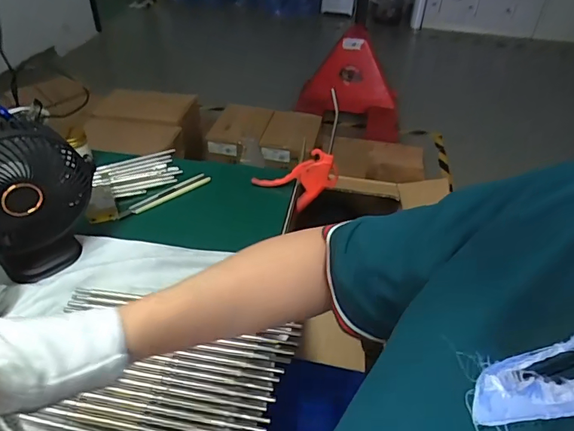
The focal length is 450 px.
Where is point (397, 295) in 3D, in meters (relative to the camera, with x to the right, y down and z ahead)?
(0.076, 0.055, 0.309)

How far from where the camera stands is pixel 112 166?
0.715m

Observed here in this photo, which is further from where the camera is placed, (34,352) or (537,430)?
(34,352)

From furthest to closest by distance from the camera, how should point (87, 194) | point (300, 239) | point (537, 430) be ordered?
point (87, 194)
point (300, 239)
point (537, 430)

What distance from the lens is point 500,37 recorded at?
7.826ft

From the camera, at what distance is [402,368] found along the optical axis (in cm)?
27.2

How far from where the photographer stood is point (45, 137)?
477 mm

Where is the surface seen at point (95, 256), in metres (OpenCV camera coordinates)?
(-0.243, 0.052, 0.575)

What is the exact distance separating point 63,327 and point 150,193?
433 millimetres

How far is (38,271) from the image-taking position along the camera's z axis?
548 millimetres

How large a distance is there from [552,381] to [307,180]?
492 mm

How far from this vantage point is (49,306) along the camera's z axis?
51.4cm

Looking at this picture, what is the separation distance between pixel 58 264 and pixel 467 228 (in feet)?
1.631

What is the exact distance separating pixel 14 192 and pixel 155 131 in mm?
1048

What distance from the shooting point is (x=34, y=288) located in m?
0.518

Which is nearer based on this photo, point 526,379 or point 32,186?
point 526,379

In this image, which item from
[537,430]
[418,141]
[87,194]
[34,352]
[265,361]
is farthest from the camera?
[418,141]

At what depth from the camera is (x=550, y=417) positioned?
0.579 feet

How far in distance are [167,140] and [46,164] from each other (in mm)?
1035

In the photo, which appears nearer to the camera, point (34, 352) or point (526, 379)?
point (526, 379)

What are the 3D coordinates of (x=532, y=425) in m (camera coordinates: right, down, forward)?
(0.097, 0.083, 0.178)

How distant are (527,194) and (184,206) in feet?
1.659

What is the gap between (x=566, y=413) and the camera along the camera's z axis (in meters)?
0.175
